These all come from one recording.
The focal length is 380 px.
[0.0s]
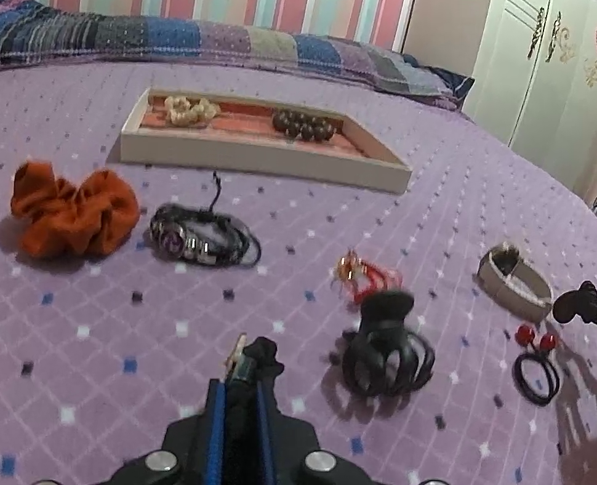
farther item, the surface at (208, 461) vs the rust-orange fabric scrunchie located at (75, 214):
the rust-orange fabric scrunchie located at (75, 214)
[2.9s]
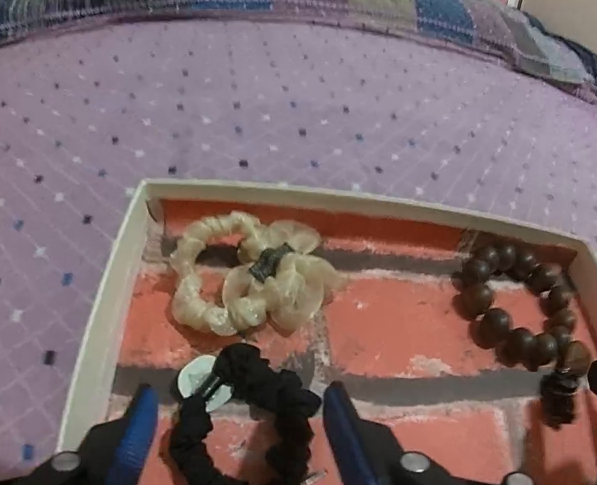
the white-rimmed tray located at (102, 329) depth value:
140 millimeters
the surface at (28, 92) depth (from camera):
354 millimeters
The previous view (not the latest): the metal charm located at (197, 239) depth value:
234 millimeters
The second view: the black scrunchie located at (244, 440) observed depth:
142 millimeters
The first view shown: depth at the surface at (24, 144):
360 millimeters
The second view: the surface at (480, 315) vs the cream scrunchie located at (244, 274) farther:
the surface at (480, 315)
